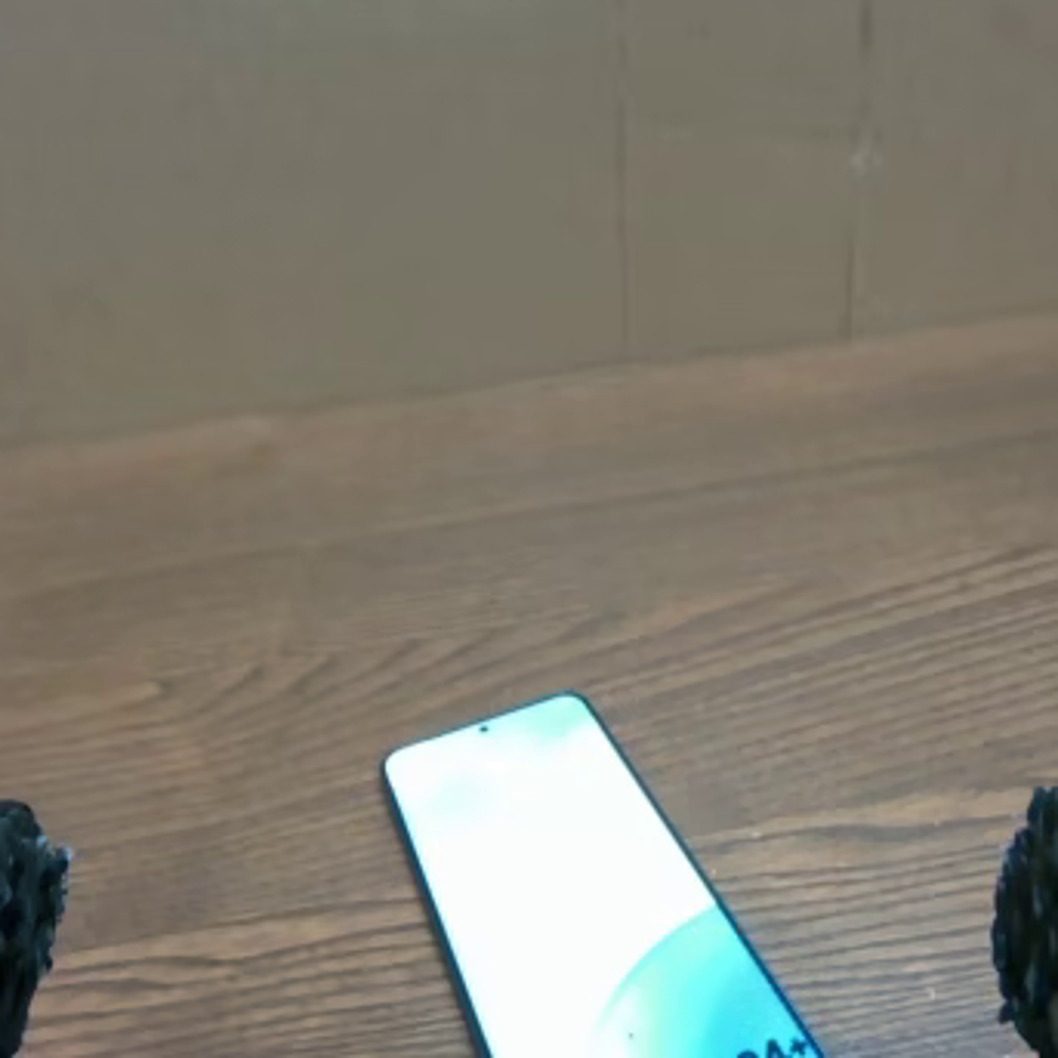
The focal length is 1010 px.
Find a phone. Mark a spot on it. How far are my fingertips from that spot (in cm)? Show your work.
Where the fingertips would meet: at (532, 859), depth: about 9.5 cm
Phone: at (606, 963), depth: about 26.4 cm
Ahead = object depth - fingertip depth = 26.4 - 9.5 = 16.9 cm
Right of the fingertips: about 1.8 cm
Down from the fingertips: about 8.8 cm
Total distance = sqrt(ahead^2 + right^2 + down^2) = sqrt(16.9^2 + 1.8^2 + 8.8^2) = 19.1 cm
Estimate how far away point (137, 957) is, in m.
0.286
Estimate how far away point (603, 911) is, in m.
0.277
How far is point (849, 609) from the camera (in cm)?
40.2
